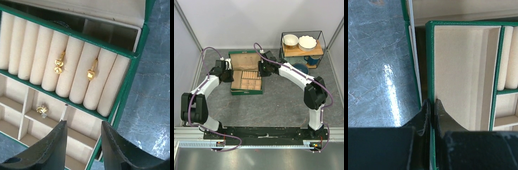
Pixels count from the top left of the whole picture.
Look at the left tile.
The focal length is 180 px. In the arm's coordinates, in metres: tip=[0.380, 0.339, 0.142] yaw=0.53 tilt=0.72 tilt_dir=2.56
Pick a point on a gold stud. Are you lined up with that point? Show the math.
Gold stud: at (41, 110)
Where the gripper would land if lowered straight down: (98, 111)
Error right in the picture ~ -0.076 m
Error up in the picture ~ -0.009 m
Picture right, in the arm's axes = (cos(yaw), sin(yaw)) = (cos(0.53), sin(0.53)) = (0.863, 0.506)
Picture up, in the arm's axes = (-sin(yaw), cos(yaw)) = (-0.506, 0.863)
Move = error right * picture right + error up * picture up = -0.076 * (0.863, 0.506) + (-0.009) * (-0.506, 0.863) = (-0.061, -0.046) m
Goal = tip + move = (0.380, 0.339) + (-0.061, -0.046) = (0.319, 0.293) m
Distance to move = sqrt((-0.061)**2 + (-0.046)**2) = 0.076 m
Lined up (within 0.02 m)? 0.076 >= 0.02, so no
